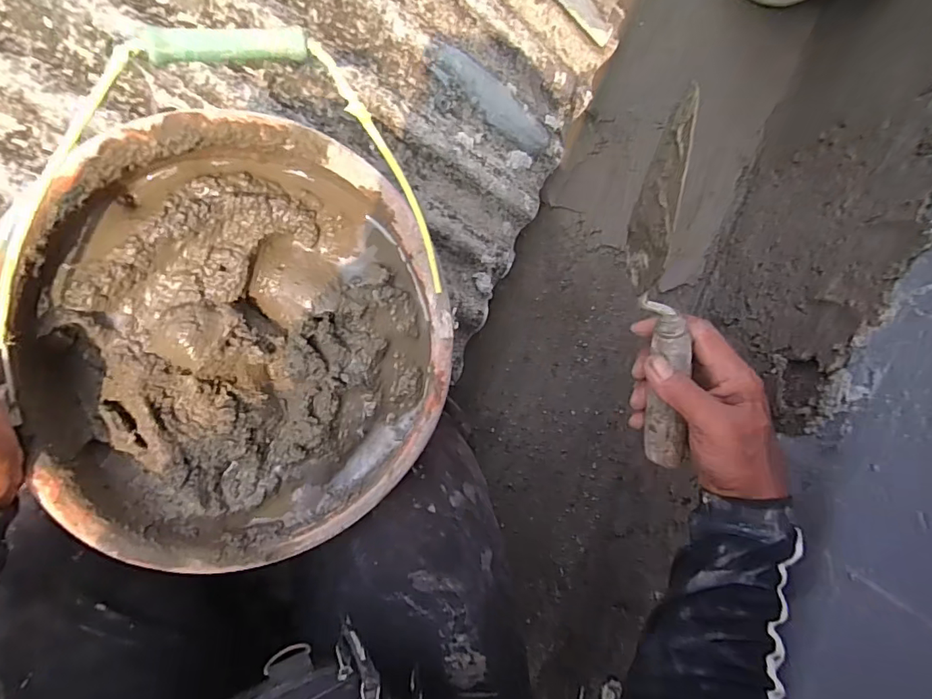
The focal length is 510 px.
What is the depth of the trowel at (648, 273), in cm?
37.9
